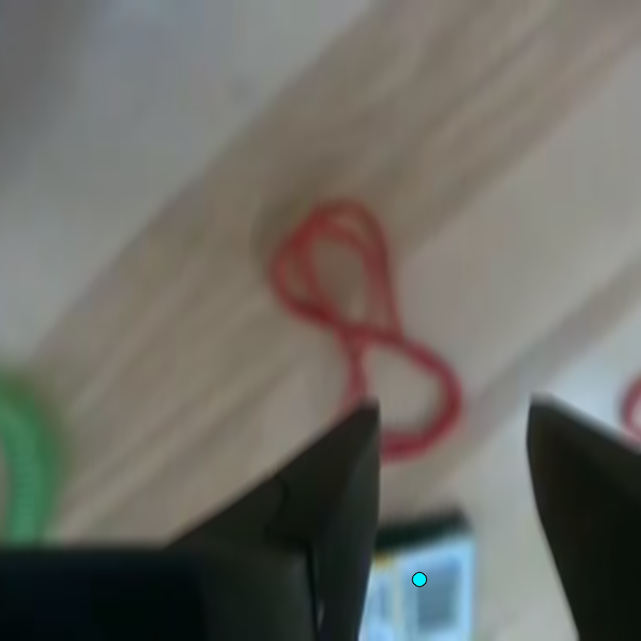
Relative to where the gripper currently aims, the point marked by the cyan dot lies 0.007 metres left and 0.076 metres down.
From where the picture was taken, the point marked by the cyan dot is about 0.173 metres away.
